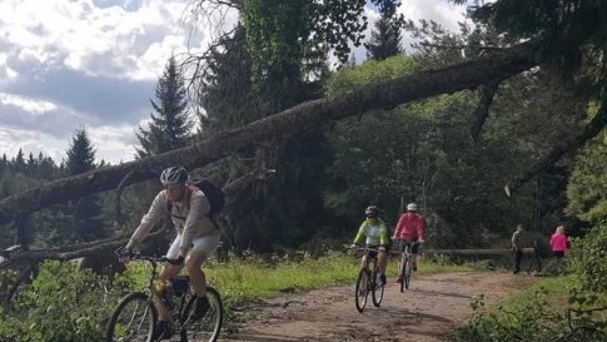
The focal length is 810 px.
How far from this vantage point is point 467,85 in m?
12.1

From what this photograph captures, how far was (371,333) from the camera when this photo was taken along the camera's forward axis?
1118 cm

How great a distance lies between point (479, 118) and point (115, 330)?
23.4 feet

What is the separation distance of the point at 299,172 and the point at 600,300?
1275 inches

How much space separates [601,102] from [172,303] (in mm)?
6423

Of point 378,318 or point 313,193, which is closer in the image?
point 378,318

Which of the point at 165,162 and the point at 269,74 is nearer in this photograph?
the point at 165,162

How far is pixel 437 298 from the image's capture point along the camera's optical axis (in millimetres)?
16312

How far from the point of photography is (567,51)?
10.2 meters

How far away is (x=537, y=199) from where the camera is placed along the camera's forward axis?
50.3 meters

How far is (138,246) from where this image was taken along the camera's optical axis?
26.9 feet

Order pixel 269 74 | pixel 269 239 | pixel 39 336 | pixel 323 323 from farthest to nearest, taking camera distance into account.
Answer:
pixel 269 239
pixel 269 74
pixel 323 323
pixel 39 336

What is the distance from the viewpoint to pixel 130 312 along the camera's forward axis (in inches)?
315

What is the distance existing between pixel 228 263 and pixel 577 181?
12.1 meters

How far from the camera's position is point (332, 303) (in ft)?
47.5

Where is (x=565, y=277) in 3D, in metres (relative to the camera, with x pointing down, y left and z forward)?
(2.60, -6.36, 20.09)

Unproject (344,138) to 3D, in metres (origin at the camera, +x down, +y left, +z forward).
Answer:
(-1.86, -2.34, 46.79)

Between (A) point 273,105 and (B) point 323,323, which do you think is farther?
(A) point 273,105

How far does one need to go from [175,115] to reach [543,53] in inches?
1704

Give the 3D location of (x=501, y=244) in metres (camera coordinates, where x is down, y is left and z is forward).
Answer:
(4.22, -11.19, 46.63)

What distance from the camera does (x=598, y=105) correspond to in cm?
1213

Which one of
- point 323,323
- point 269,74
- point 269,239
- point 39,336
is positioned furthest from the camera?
point 269,239

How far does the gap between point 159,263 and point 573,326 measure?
5.65 metres
